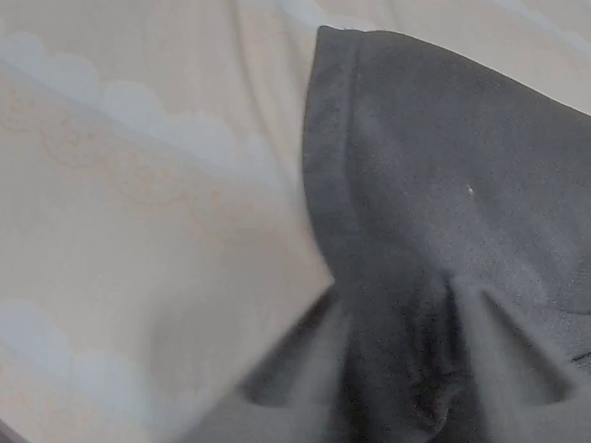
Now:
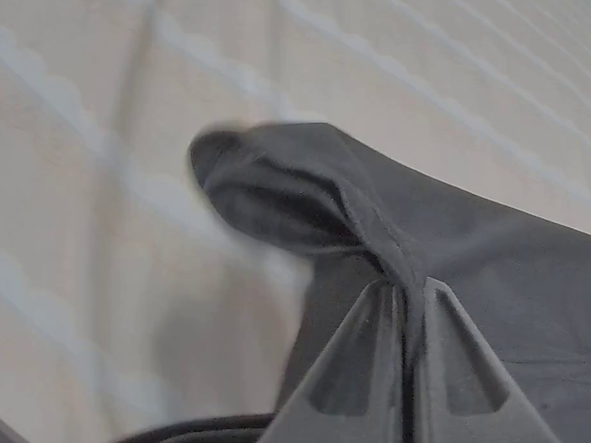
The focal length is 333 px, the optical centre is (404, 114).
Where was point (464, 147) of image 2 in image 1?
out of view
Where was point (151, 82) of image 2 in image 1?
[247, 58]
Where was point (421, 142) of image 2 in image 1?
[565, 82]
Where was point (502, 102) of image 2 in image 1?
out of view
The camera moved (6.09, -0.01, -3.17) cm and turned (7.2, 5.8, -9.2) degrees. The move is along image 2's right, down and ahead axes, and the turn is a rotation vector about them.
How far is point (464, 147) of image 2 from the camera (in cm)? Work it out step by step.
Same point in image 1: out of view, so can't triangulate
Depth ~ 23.4 cm
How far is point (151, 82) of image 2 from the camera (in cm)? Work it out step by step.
Same point in image 1: (247, 58)
Lens distortion: too large to triangulate
Depth ~ 14.3 cm
